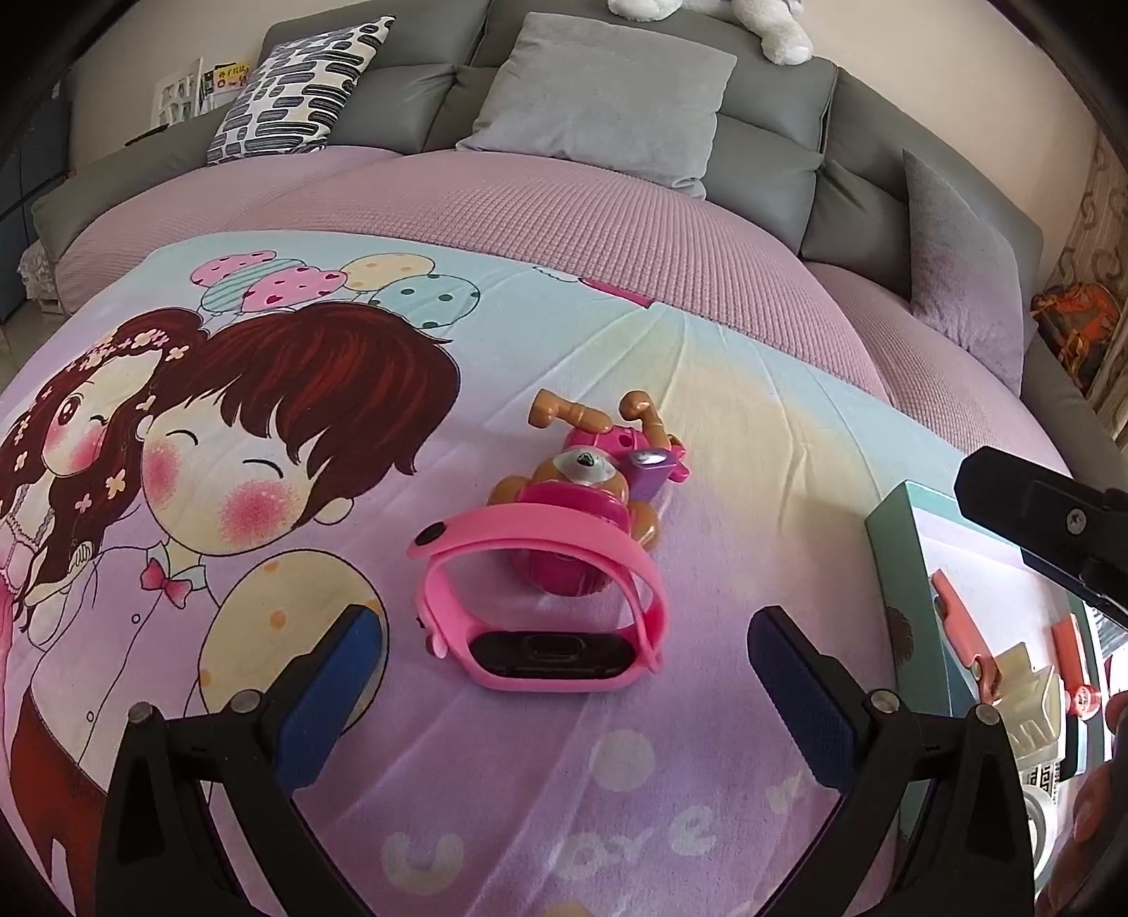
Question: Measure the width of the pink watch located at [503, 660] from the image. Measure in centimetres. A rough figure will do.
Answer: 6 cm.

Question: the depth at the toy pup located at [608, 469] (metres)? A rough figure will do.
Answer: 0.12 m.

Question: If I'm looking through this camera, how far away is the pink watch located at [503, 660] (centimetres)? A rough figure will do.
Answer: 10 cm.

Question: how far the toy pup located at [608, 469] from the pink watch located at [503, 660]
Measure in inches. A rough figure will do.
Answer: 2 in.

